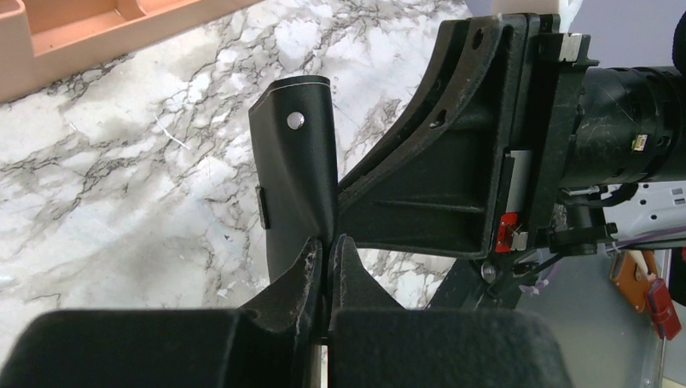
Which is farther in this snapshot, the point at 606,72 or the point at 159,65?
the point at 159,65

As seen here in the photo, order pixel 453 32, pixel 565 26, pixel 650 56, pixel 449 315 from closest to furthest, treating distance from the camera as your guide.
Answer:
pixel 449 315
pixel 565 26
pixel 453 32
pixel 650 56

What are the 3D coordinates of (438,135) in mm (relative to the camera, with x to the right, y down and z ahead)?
(39, -24, 149)

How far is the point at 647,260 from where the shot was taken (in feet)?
2.639

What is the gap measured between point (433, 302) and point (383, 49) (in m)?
0.329

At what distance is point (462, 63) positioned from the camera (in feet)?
0.480

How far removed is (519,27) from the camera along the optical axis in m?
0.129

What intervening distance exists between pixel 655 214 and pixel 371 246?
1.249ft

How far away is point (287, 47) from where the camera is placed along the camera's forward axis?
400mm

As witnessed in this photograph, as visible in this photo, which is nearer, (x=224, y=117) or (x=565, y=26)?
(x=565, y=26)

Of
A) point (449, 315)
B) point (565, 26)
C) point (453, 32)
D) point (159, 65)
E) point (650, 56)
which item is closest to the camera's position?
point (449, 315)

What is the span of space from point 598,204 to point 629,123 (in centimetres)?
31.1

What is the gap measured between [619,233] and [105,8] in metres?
0.538

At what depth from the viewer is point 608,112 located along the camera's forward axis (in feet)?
0.491

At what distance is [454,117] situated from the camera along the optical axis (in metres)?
0.144

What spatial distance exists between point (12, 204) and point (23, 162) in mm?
29

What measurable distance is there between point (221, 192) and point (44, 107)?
136mm

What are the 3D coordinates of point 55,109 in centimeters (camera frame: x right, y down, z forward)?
(-20.8, -6.1, 26.9)

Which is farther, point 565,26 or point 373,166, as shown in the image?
point 373,166

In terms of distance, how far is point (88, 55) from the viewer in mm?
271

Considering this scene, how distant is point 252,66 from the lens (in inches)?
14.56

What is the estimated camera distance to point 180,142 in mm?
313

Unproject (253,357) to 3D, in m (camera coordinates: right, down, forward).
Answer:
(-0.009, 0.017, 0.038)
